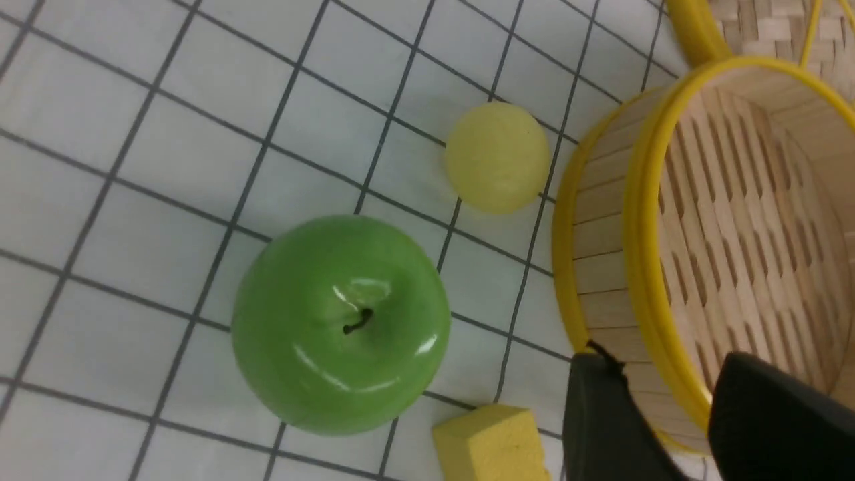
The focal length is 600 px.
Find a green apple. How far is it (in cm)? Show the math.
Position in the image: (343, 321)
Edge pixels: (246, 377), (436, 272)
Span in pixels = sqrt((436 - 246)^2 + (377 - 272)^2) = 217 px
Real span ≈ 7.6 cm
Distance from the camera = focal length * real span / span in pixels = 600 * 7.6 / 217 = 21.0 cm
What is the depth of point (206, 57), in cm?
25.7
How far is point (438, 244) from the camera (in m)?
0.29
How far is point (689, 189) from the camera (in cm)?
33.9
